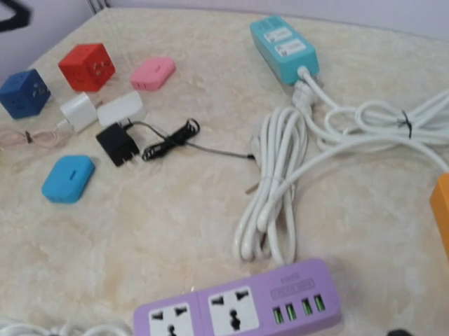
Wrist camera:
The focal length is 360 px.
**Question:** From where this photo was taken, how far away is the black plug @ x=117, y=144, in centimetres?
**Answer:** About 41.9 centimetres

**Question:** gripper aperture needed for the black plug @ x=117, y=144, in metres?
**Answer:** About 0.034 metres

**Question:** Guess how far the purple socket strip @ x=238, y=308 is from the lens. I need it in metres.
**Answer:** About 0.257 metres

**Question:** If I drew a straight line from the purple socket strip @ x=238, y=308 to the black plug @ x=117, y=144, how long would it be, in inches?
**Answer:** About 9.9 inches

